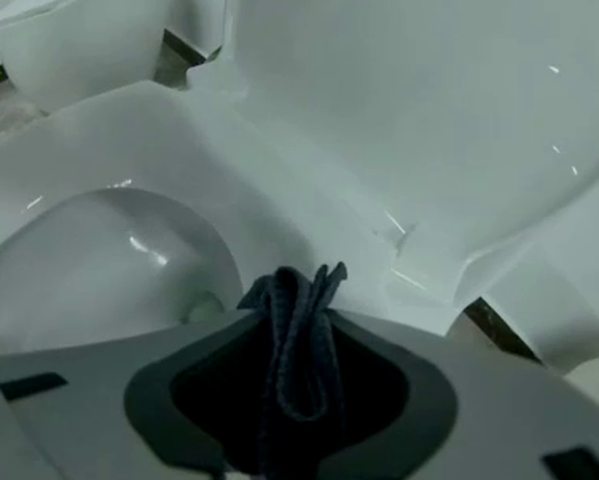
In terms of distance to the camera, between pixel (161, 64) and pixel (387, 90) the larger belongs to pixel (161, 64).
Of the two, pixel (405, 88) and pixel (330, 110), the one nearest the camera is pixel (405, 88).
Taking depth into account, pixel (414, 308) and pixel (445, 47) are 0.17 m apart.
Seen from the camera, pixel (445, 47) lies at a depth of 0.11 m.
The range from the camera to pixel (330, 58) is 0.15 m.
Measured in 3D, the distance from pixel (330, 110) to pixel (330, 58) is 0.04 m.
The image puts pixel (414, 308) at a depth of 0.16 m.
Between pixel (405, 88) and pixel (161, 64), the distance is 1.27 m.
